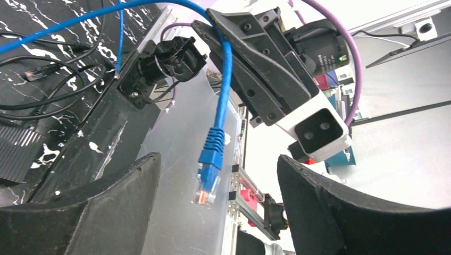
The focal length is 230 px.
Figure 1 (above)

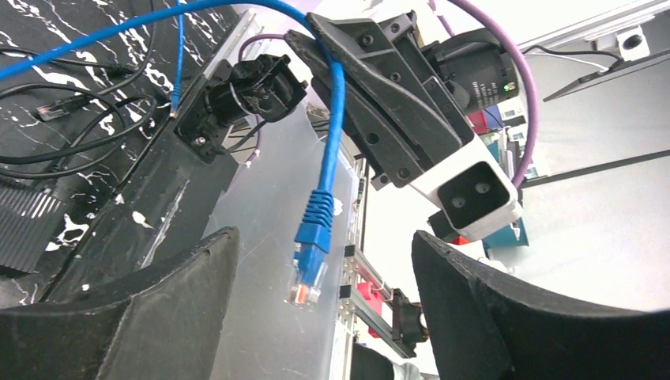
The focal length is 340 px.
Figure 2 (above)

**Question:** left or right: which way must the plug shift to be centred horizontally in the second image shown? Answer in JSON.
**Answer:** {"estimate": "right"}

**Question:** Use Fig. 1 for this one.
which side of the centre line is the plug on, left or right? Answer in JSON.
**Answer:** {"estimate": "left"}

